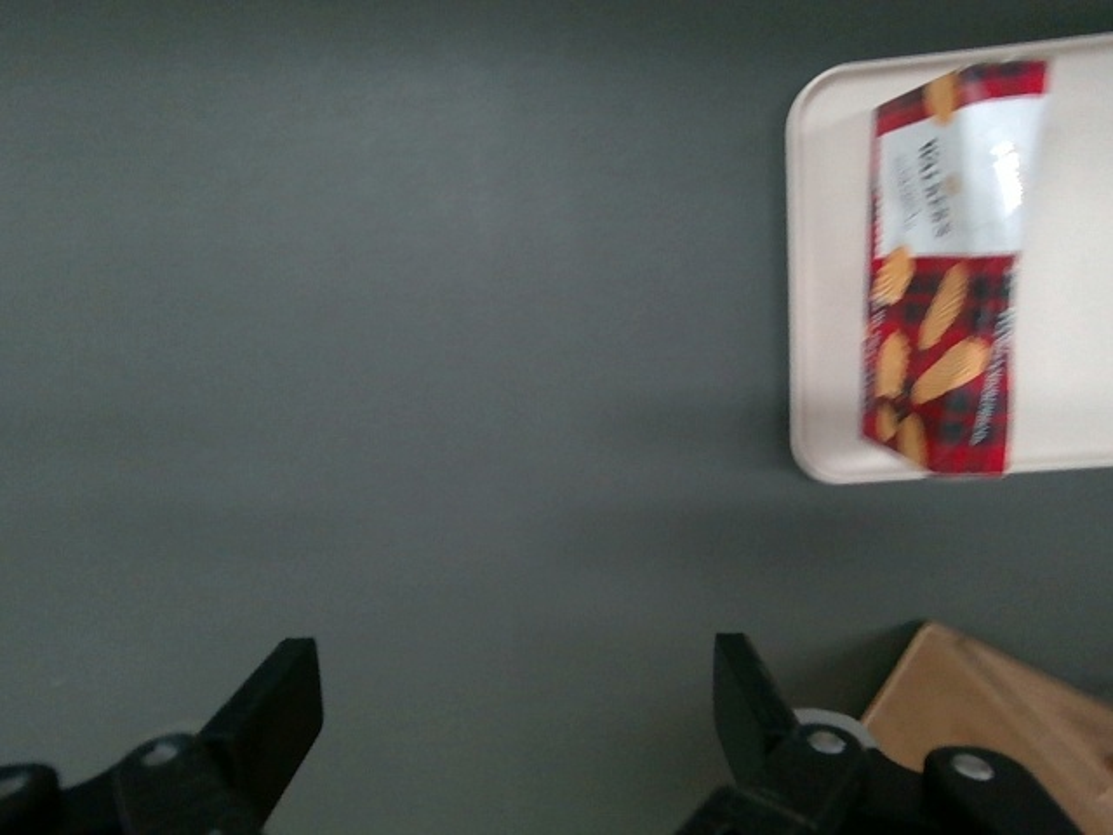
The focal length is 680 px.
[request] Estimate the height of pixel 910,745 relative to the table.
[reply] It's 5.9 cm up.
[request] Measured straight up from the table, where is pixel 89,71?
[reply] It's 0.0 cm up.
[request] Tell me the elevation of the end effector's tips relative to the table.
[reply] The drop is 31.9 cm.
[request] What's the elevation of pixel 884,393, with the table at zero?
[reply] Its height is 2.8 cm.
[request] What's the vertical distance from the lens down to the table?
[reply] It's 46.4 cm up.
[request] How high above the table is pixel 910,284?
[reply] It's 4.4 cm up.
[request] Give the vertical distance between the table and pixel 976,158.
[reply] Its height is 9.8 cm.
